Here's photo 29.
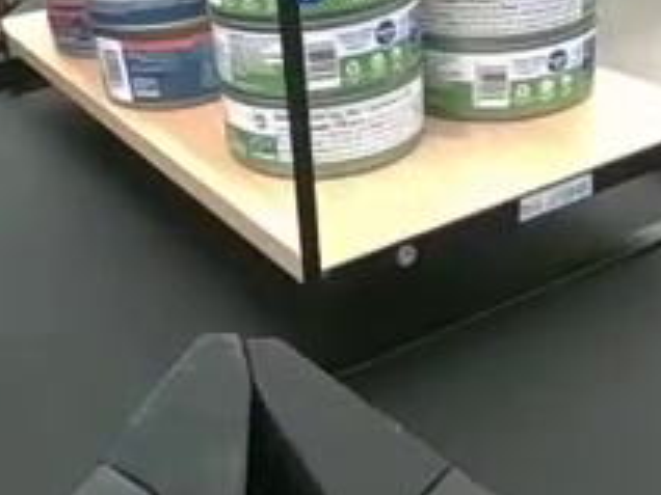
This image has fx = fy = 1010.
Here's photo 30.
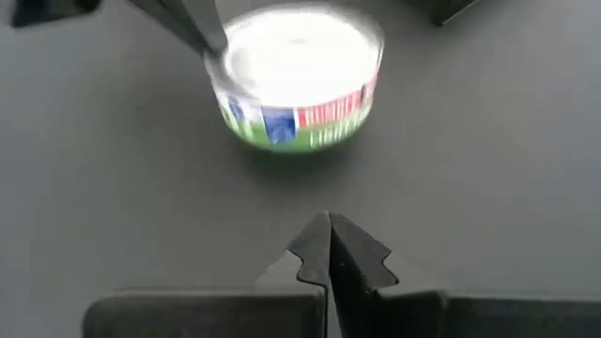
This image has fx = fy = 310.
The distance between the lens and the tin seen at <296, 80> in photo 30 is 15.0 cm.
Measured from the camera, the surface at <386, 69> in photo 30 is 22.4 cm away.
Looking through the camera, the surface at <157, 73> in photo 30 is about 22.9 cm away.
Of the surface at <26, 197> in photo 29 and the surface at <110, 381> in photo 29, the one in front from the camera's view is the surface at <110, 381> in photo 29.
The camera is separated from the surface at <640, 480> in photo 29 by 31.9 cm.
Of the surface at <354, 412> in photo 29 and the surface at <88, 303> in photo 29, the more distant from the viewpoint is the surface at <88, 303> in photo 29.
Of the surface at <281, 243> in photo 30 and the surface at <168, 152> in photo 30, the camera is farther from the surface at <168, 152> in photo 30.
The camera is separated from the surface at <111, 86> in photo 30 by 22.4 cm.
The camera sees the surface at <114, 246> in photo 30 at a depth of 16.9 cm.
